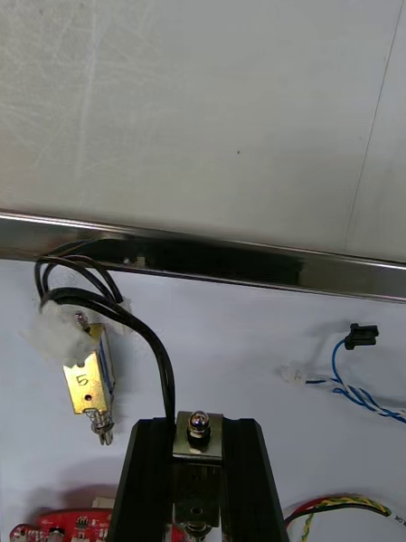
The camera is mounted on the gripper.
<question>Which one's nearer, the point at (266, 350) or the point at (134, 87)? Answer in a sentence.</question>
<answer>The nearer to the camera, of the point at (266, 350) and the point at (134, 87), is the point at (134, 87).</answer>
<question>Would the point at (309, 183) be farther from the viewpoint than the point at (348, 495)?</question>
<answer>No</answer>
<question>What's the distance to the point at (34, 90) from the camera position? Answer in a sentence.</question>
<answer>The distance from the camera to the point at (34, 90) is 11.1 centimeters.</answer>
